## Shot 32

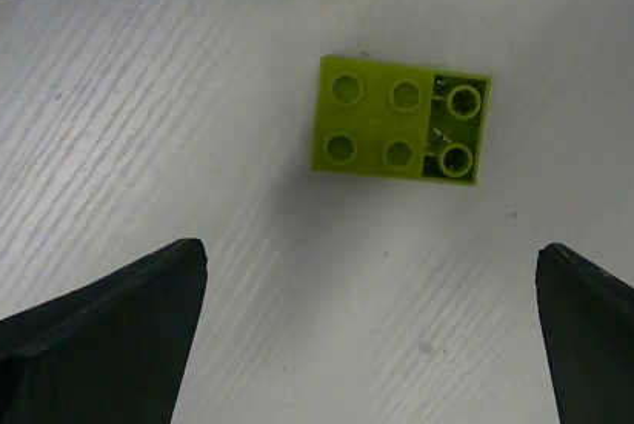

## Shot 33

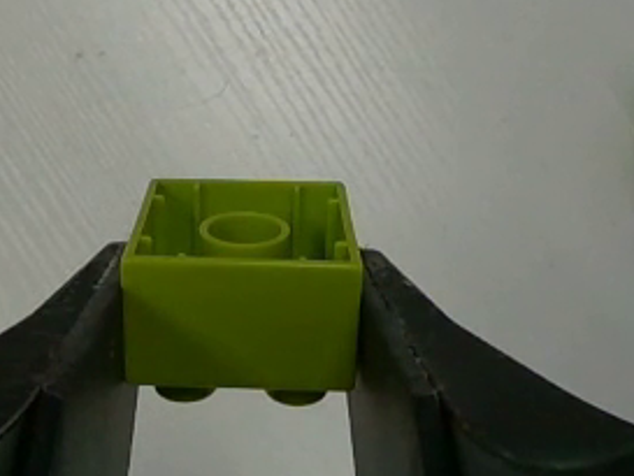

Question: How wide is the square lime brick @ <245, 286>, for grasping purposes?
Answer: 3.1 cm

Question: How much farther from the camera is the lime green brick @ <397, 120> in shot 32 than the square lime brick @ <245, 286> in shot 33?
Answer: 4.4 cm

